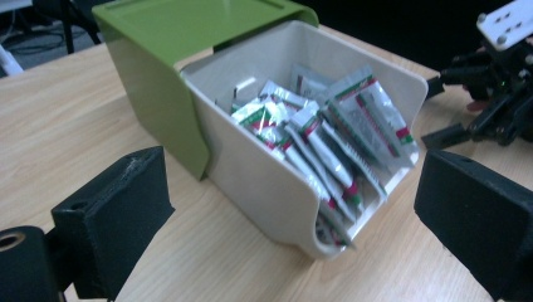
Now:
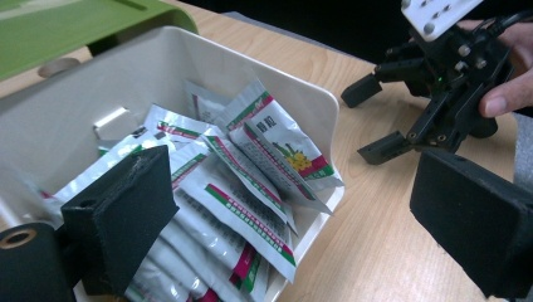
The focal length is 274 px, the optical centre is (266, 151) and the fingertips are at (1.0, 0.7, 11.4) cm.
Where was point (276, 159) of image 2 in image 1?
[375, 124]
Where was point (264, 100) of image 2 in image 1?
[369, 80]
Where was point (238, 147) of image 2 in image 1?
[343, 114]
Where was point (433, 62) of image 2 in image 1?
[498, 69]
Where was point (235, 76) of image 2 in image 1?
[345, 61]
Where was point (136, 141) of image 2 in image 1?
[260, 104]
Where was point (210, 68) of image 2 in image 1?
[321, 56]
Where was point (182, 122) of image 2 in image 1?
[287, 96]
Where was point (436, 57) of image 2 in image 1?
[503, 64]
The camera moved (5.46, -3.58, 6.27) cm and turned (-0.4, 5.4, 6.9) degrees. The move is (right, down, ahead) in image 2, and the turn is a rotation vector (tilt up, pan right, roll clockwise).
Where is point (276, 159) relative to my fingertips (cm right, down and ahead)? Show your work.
Same point in image 1: (375, 124)
Lens distortion: small
Without the rotation = (375, 124) rotated by (0.4, -5.4, -6.9) degrees = (342, 112)
Shift in x = 342 - 276 = 66 px
Pixels from centre = 342 - 266 = 76 px
Depth = (focal length * move right - pixels from centre * move ahead) / shift = (274 * 5.46 - 76 * 6.27) / 66 = (1496.04 - 476.52) / 66 = 1019.52 / 66 = 15.4 cm
Right of the camera = (x - centre x) * depth / focal length = (276 - 266) * 15.4 / 274 = 0.6 cm
Down from the camera = (y - centre y) * depth / focal length = (159 - 151) * 15.4 / 274 = 0.4 cm
Offset = (right, down, depth) - fingertips = (0.6, 0.4, 15.4) - (1.0, 0.7, 11.4) = (-0.4, -0.3, 4.0) cm
Would closing now pinch that exact spot? no
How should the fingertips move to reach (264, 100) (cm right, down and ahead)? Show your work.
Same point in image 1: (369, 80)
Lens distortion: small
Without the rotation = (369, 80) rotated by (0.4, -5.4, -6.9) degrees = (332, 70)
Shift in x = 332 - 264 = 68 px
Pixels from centre = 332 - 266 = 66 px
Depth = (focal length * move right - pixels from centre * move ahead) / shift = (274 * 5.46 - 66 * 6.27) / 68 = (1496.04 - 413.82) / 68 = 1082.22 / 68 = 15.9 cm
Right of the camera = (x - centre x) * depth / focal length = (264 - 266) * 15.9 / 274 = -0.1 cm
Down from the camera = (y - centre y) * depth / focal length = (100 - 151) * 15.9 / 274 = -3.0 cm
Offset = (right, down, depth) - fingertips = (-0.1, -3.0, 15.9) - (1.0, 0.7, 11.4) = (-1.1, -3.7, 4.5) cm
Would closing now pinch that exact spot? no
